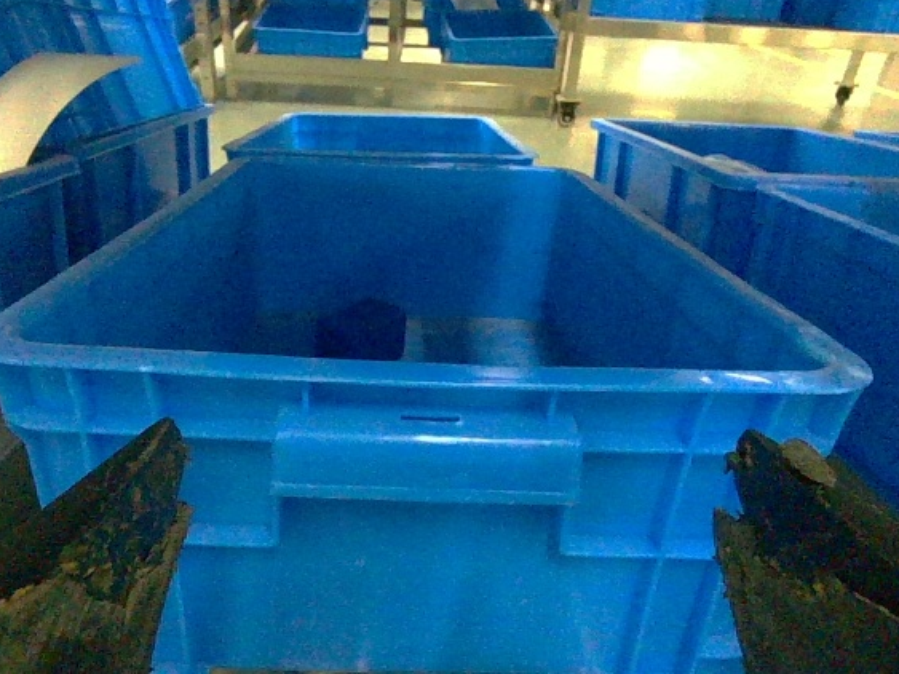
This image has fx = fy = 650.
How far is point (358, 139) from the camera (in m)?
1.02
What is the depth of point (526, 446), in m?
0.21
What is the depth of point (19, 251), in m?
0.50
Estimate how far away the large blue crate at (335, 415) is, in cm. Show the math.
Actual span ≈ 29.7 cm
Edges: (3, 414), (841, 419)
Span in the image = √((841 - 3)² + (419 - 414)²) = 838 px
Distance from the camera = focal length × actual span / span in the image = 650 × 29.7 / 838 = 23.0 cm
